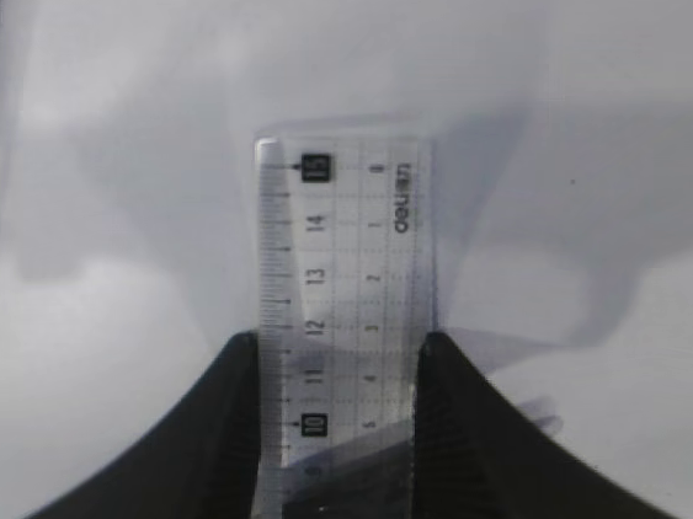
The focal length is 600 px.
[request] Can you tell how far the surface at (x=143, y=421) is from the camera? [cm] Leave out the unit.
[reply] 12.6
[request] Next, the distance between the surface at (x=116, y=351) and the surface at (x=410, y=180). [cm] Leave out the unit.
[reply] 6.6
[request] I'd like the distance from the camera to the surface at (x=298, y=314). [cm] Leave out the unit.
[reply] 11.8
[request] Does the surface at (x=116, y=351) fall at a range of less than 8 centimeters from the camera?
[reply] No.
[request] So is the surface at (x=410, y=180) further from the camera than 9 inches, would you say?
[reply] No.
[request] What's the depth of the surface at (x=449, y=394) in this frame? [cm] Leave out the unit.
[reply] 9.3
